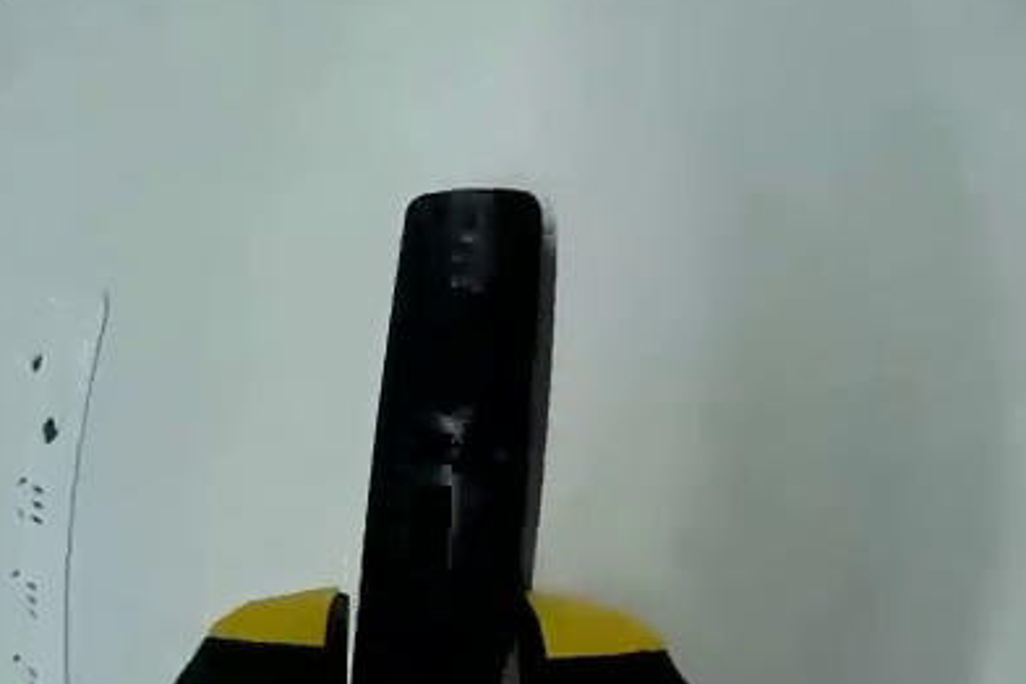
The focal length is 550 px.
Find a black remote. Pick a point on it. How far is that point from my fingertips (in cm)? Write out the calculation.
Where the fingertips would meet: pixel (426, 526), depth: about 12.4 cm
Black remote: pixel (442, 578), depth: about 10.7 cm
Ahead = object depth - fingertip depth = 10.7 - 12.4 = -1.7 cm
Right of the fingertips: about 0.4 cm
Down from the fingertips: about 0.5 cm
Total distance = sqrt(ahead^2 + right^2 + down^2) = sqrt((-1.7)^2 + 0.4^2 + 0.5^2) = 1.8 cm
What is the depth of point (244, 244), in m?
0.19
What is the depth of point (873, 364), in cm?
11.9
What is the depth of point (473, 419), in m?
0.13
